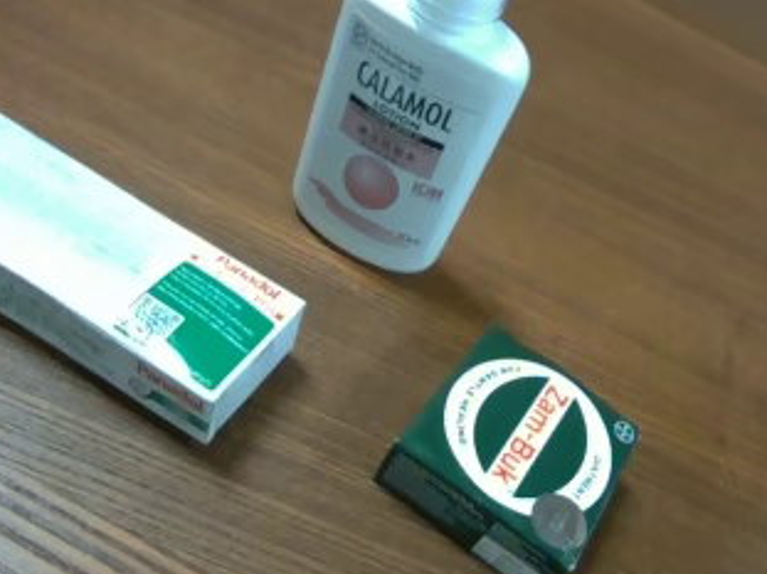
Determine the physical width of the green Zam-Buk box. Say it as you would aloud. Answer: Six centimetres.
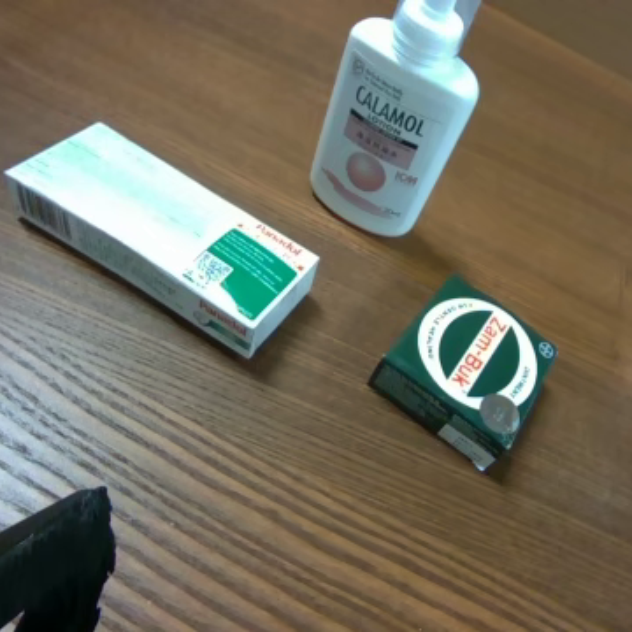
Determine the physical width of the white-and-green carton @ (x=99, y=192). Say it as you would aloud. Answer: Five centimetres.
